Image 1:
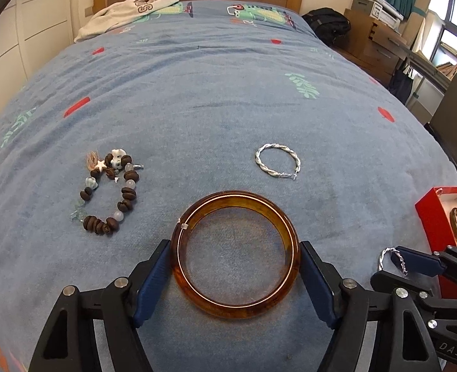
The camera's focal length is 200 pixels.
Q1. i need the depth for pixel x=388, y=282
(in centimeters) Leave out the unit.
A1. 9.5

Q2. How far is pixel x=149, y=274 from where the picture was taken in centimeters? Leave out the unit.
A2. 7.6

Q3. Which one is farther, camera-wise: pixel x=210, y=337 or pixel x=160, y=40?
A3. pixel x=160, y=40

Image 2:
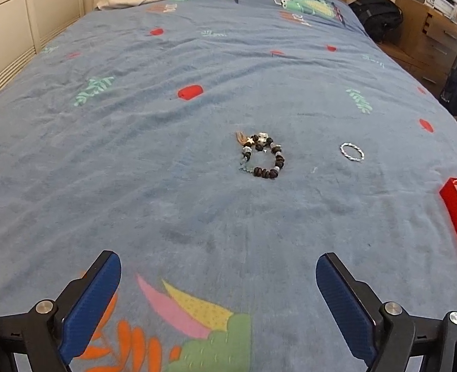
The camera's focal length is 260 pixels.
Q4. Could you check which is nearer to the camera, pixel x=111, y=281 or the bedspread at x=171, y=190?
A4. pixel x=111, y=281

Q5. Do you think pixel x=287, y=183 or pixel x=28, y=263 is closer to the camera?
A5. pixel x=28, y=263

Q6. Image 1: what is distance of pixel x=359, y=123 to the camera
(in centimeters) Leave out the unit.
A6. 23.9

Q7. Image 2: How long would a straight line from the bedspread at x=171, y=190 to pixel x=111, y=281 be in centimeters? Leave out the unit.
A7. 18.0

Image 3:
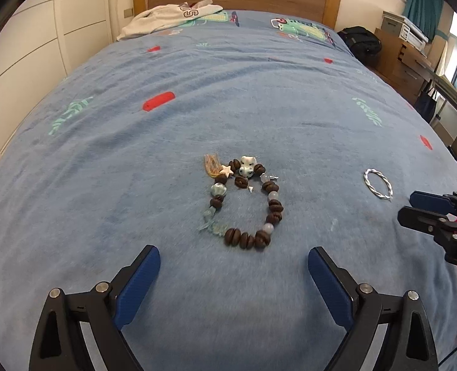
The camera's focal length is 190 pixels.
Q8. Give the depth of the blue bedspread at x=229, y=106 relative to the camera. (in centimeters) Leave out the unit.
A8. 21.3

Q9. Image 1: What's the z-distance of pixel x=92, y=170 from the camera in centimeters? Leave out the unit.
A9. 13.9

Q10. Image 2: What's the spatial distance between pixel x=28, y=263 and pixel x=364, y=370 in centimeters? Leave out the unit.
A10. 36.1

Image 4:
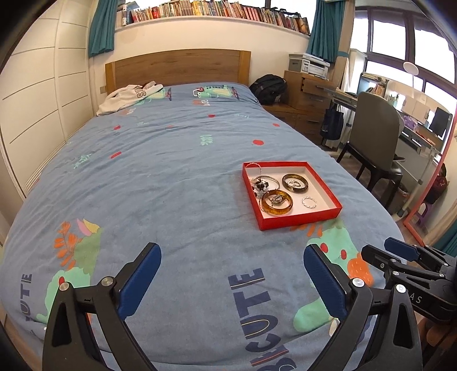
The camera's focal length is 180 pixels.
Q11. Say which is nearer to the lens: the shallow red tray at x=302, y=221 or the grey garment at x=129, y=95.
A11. shallow red tray

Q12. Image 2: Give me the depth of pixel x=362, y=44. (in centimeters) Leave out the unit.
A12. 84.1

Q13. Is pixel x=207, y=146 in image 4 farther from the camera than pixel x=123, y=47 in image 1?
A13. Yes.

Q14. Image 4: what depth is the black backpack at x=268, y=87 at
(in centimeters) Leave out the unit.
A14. 152.3

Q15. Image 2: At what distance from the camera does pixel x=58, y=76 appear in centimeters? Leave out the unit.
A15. 44.0

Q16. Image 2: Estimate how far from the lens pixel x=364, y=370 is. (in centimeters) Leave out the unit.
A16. 17.3

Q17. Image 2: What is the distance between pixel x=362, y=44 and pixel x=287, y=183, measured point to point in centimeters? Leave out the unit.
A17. 93.6

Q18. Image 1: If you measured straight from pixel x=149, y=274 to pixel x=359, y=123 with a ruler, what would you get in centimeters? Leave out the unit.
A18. 31.5

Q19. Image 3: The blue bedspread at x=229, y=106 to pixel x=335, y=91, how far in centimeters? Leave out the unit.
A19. 23.4

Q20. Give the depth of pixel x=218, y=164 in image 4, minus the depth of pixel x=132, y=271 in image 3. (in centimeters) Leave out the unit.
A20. 43.5

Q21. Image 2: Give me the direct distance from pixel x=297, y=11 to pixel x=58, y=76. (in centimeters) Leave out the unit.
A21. 108.1

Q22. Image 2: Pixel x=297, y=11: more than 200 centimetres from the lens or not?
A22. No.

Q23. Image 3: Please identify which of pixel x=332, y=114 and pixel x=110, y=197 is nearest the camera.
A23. pixel x=110, y=197

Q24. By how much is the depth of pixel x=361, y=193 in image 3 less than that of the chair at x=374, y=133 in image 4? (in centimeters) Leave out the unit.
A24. 66.0

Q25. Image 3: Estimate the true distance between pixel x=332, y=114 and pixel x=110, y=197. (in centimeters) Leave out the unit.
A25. 28.2

